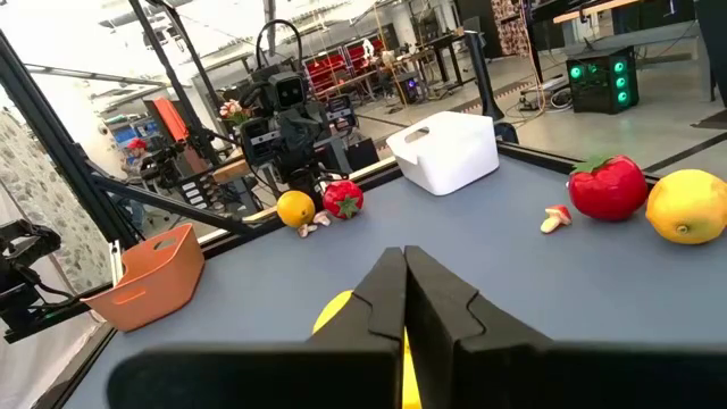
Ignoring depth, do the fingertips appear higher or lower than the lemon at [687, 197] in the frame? lower
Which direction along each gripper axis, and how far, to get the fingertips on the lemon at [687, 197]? right: 25.5 cm, down: 4.5 cm, forward: 18.7 cm
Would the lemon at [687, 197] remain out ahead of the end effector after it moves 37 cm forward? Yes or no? no
